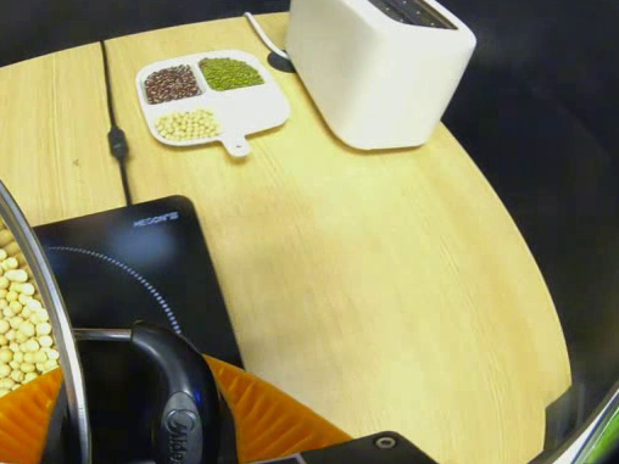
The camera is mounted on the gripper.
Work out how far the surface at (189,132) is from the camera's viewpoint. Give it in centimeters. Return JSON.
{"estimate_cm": 36.4}

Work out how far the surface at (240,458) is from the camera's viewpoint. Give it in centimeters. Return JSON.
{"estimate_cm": 8.1}

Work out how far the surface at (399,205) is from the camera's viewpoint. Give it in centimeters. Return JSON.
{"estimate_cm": 37.7}

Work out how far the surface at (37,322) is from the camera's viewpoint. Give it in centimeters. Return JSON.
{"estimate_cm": 12.9}

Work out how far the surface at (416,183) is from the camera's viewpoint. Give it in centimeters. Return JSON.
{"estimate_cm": 39.6}

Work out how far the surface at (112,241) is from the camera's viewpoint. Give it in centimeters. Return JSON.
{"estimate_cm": 24.9}

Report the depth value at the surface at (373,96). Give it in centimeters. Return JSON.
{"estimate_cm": 33.0}

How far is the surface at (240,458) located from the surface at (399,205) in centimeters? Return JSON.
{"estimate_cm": 32.4}

